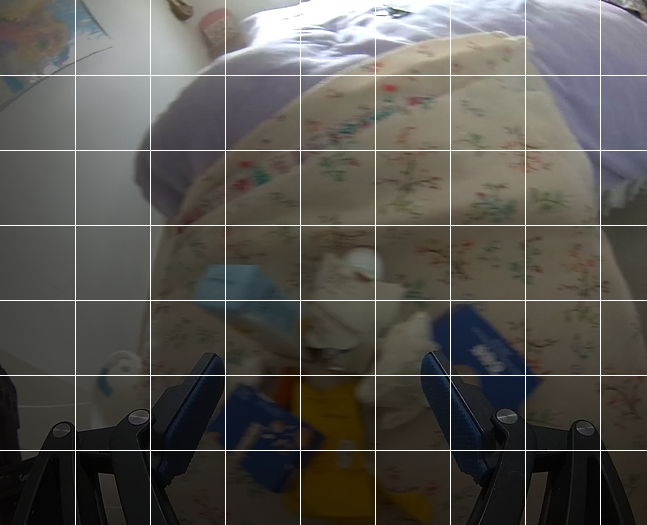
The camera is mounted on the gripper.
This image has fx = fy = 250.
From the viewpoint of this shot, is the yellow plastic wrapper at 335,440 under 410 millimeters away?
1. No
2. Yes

2

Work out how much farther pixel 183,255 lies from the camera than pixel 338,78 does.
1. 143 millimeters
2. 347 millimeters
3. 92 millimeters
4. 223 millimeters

1

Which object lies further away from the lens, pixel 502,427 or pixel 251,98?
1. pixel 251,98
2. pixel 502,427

1

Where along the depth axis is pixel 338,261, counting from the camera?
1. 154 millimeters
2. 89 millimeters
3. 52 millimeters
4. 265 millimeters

4

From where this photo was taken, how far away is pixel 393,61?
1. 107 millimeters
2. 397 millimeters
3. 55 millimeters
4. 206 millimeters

4

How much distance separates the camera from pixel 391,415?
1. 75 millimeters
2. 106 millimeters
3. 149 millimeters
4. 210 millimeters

4

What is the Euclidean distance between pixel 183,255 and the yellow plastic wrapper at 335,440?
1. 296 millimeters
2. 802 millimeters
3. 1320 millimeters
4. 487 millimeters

1

